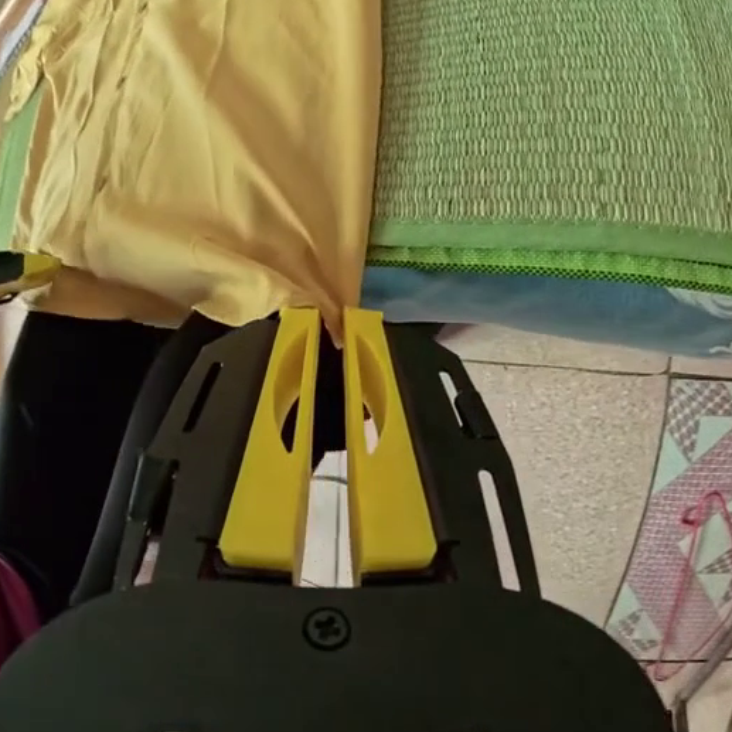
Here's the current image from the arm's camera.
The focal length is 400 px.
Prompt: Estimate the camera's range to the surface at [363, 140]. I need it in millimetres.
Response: Roughly 188 mm.

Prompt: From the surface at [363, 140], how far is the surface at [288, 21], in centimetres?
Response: Roughly 13.1 cm.

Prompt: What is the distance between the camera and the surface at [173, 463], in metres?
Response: Roughly 0.072 m.

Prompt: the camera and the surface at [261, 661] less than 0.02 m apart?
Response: No.

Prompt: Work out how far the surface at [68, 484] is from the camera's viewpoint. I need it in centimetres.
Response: Roughly 33.7 cm.

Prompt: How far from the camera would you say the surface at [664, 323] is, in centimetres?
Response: Roughly 17.6 cm.

